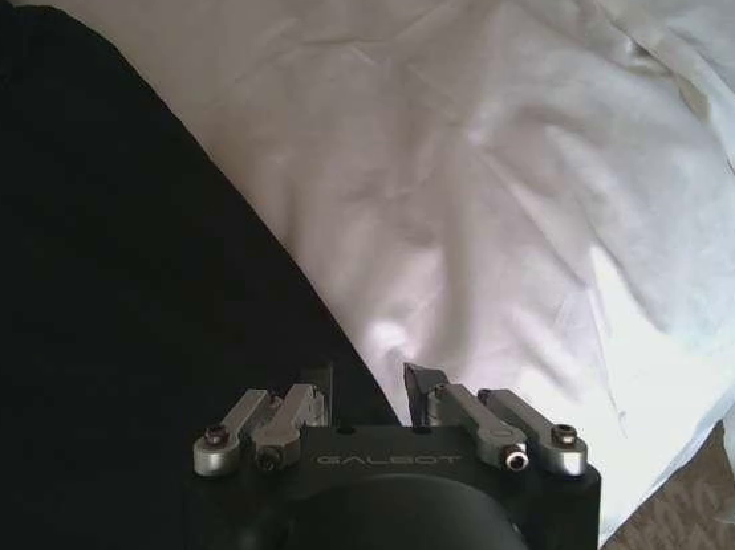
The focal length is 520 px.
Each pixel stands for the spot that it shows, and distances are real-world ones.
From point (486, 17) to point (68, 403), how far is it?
38.6cm

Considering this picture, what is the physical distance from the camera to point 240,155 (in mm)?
331

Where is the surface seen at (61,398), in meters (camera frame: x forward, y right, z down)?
(0.256, -0.155, 0.063)

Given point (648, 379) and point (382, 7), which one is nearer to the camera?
point (648, 379)

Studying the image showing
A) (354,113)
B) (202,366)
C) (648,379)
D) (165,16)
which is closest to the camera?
(202,366)

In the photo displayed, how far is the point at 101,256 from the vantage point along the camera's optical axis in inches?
11.38

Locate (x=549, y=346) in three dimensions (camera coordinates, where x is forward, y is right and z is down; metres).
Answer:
(0.290, 0.100, 0.039)

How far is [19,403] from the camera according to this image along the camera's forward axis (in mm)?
253

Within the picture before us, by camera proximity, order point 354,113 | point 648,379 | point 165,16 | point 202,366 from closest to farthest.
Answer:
point 202,366 → point 648,379 → point 354,113 → point 165,16

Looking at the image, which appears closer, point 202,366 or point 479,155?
point 202,366

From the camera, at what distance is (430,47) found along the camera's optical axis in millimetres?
387

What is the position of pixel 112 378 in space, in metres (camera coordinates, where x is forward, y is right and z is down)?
(0.263, -0.131, 0.053)

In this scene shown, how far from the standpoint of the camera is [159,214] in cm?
30.4

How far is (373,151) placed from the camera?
0.336m

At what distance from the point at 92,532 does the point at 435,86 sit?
1.088 feet

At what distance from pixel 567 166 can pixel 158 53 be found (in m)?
0.307

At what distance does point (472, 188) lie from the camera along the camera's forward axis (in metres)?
0.322

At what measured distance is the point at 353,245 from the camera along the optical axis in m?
0.305

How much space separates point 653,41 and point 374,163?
9.57 inches

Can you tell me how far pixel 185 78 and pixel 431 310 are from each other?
247 mm

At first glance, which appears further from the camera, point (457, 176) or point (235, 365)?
point (457, 176)

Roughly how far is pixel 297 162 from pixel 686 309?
0.258 metres

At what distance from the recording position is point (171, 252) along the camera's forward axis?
29.4 centimetres
